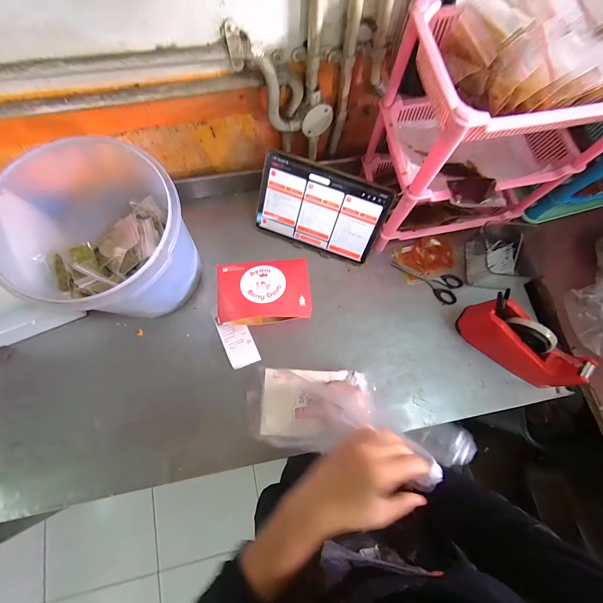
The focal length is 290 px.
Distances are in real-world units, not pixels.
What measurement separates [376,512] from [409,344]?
380 millimetres

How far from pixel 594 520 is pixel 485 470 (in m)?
0.31

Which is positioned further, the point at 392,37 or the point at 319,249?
the point at 319,249

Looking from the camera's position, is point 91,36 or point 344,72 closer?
point 91,36

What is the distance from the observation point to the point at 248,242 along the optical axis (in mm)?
649

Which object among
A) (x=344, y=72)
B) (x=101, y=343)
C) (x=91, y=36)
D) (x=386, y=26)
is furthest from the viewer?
(x=101, y=343)

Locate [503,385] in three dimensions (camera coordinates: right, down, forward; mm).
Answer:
(401, 167, 587)

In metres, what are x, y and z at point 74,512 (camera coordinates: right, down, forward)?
(-0.980, 0.909, 1.270)

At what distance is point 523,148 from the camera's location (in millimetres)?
558

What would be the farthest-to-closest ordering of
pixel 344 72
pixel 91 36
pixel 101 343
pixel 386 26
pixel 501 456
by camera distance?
pixel 501 456 > pixel 101 343 > pixel 344 72 > pixel 386 26 > pixel 91 36

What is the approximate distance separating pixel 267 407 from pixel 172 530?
1.10m

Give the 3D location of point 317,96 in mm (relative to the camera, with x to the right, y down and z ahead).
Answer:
(28, -357, 514)

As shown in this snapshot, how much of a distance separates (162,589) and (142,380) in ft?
3.54

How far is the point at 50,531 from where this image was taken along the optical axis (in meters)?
1.17

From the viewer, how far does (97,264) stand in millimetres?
559

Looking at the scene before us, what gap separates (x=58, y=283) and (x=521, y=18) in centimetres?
73.6

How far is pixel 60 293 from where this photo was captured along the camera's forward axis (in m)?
0.46

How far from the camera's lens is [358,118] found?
1.988 ft

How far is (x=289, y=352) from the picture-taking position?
596 millimetres

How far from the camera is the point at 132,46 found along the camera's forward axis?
410 millimetres

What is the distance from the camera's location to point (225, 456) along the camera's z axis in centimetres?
52.2

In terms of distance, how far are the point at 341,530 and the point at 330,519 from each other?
0.01 metres

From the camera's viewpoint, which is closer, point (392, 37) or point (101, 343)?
point (392, 37)
